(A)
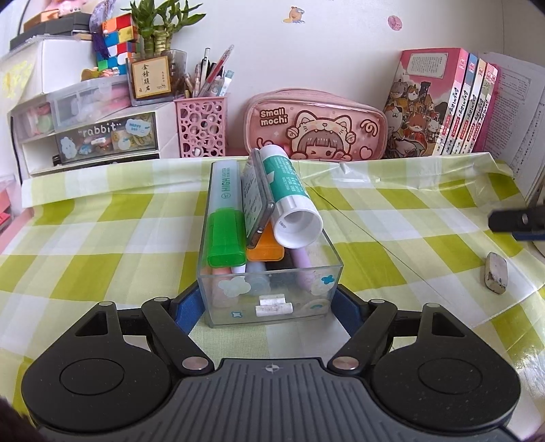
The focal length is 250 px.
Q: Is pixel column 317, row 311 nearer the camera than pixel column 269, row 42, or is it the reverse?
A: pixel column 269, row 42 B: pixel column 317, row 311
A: B: pixel column 317, row 311
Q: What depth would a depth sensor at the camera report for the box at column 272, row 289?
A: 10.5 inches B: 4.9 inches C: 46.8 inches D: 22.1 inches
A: B: 4.9 inches
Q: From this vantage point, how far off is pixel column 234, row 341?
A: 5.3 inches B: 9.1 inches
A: A: 5.3 inches
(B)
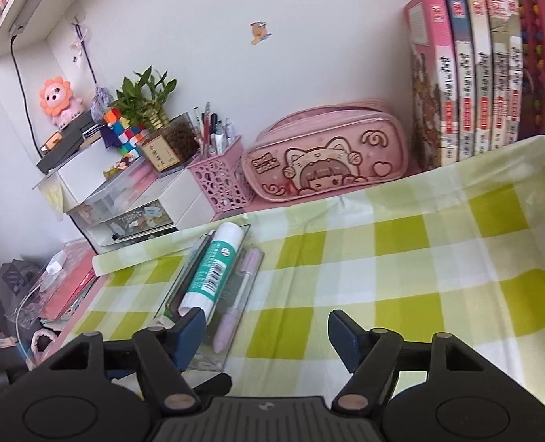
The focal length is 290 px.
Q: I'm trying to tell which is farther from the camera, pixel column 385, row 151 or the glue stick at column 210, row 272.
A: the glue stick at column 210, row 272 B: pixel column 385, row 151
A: B: pixel column 385, row 151
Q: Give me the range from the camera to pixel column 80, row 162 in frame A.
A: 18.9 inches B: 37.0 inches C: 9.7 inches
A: C: 9.7 inches
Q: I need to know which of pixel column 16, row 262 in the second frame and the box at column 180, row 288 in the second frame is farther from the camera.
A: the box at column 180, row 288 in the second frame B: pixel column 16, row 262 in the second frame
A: B: pixel column 16, row 262 in the second frame
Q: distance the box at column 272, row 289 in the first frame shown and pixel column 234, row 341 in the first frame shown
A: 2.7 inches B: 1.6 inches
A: B: 1.6 inches
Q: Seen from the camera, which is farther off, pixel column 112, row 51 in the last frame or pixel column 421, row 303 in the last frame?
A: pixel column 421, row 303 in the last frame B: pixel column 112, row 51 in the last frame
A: B: pixel column 112, row 51 in the last frame
